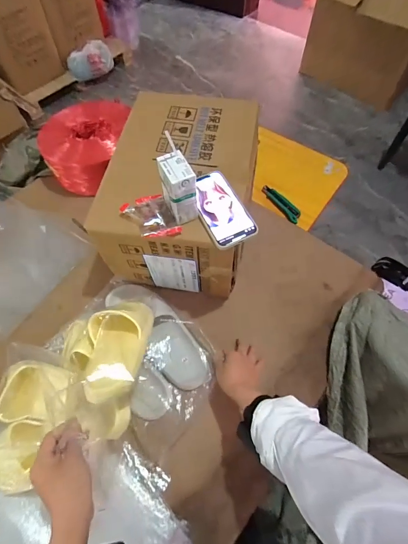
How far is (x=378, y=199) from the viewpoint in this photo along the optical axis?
59.96 inches

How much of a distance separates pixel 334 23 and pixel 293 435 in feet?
6.515

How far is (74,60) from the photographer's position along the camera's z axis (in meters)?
1.850

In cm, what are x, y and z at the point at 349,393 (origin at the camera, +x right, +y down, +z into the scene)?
(28.8, 24.1, 63.3)

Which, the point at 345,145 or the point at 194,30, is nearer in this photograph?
the point at 345,145

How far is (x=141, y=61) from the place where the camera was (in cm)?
207.9

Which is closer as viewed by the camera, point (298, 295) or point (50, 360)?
point (50, 360)

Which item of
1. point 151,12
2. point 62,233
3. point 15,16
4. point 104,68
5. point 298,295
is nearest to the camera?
point 298,295

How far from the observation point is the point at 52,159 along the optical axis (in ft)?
2.760

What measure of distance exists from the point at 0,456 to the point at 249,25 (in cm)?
267.7

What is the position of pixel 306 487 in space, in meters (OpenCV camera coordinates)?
(0.117, 0.246, 0.366)

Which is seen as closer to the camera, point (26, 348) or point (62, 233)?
point (26, 348)

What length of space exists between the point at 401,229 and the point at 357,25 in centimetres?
102.3

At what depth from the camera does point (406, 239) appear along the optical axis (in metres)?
1.472

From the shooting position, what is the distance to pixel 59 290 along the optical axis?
754 millimetres

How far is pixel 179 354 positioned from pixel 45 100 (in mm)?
1931

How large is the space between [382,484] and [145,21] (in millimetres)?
2721

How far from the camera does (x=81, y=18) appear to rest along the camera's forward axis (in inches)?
69.33

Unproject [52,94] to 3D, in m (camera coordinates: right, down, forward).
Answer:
(-0.909, -1.061, 1.916)

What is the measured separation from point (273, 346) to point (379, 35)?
5.474 feet

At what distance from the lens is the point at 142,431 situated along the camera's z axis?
633 millimetres

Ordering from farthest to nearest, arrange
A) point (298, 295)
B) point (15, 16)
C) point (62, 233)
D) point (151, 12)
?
point (151, 12) > point (15, 16) > point (62, 233) > point (298, 295)

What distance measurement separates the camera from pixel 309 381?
2.206 ft
